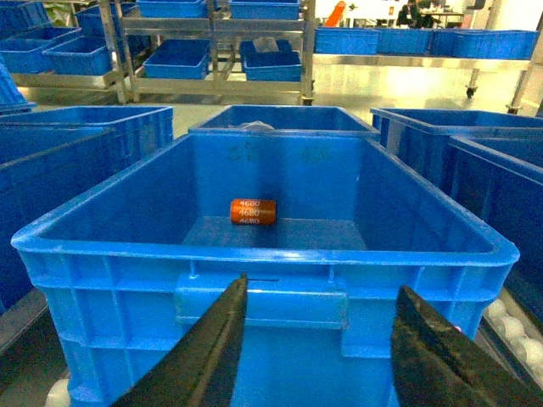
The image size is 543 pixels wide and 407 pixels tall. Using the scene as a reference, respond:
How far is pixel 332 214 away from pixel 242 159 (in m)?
0.196

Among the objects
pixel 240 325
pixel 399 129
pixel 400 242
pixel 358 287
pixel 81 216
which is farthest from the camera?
pixel 399 129

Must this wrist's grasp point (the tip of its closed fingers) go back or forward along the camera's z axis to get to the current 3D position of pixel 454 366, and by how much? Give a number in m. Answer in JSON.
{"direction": "back", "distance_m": 0.029}

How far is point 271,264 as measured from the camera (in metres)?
0.205

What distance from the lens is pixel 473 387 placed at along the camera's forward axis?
0.068 metres

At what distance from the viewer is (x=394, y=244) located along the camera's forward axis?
41.4 centimetres

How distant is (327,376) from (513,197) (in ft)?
1.204

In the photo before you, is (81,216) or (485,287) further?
(81,216)

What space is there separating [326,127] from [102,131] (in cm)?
64.9

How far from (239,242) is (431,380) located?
0.495 m

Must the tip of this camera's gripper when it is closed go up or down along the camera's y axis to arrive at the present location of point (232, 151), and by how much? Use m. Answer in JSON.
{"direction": "up", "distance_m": 0.128}

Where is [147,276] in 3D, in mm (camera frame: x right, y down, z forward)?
(-82, 42, 216)

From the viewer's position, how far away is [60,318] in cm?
23.8

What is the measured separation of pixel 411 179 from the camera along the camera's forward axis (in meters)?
0.367

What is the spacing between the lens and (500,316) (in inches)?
16.68

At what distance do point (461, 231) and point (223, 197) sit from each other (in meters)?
0.445

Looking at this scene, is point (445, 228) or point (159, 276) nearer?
point (159, 276)

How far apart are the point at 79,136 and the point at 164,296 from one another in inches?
22.00

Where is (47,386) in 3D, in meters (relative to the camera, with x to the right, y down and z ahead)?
(-0.217, 0.166, 0.321)

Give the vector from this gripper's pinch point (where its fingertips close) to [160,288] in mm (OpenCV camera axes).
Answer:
(-82, 26, 113)

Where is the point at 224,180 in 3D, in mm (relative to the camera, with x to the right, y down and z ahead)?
(-96, -55, 622)

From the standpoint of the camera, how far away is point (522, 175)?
42.4 centimetres

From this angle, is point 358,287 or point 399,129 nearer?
point 358,287

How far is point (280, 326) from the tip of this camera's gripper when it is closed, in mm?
118

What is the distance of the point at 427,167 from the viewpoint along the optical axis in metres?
0.682

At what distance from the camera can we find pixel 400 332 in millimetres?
89

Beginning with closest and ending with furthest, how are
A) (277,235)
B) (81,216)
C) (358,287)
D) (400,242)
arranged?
1. (358,287)
2. (81,216)
3. (400,242)
4. (277,235)
